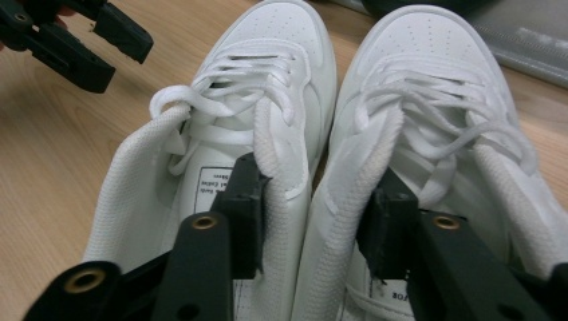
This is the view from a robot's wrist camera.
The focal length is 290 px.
**Question:** Is point column 123, row 137 farther from the camera than point column 419, row 249, or is it the other way around?
**Answer:** Point column 123, row 137.

**Question:** how much behind point column 213, row 138 is point column 556, row 110
**Answer:** 6.2 centimetres.

**Question:** Depth estimate for point column 386, row 244, please.
**Answer:** 7.5 centimetres.

**Question:** Which is at less depth: point column 118, row 70 or point column 24, row 226?
**Answer:** Point column 24, row 226.

**Question:** Can you estimate how far point column 24, row 226 is from point column 213, row 138?
**Answer:** 17.3 centimetres.

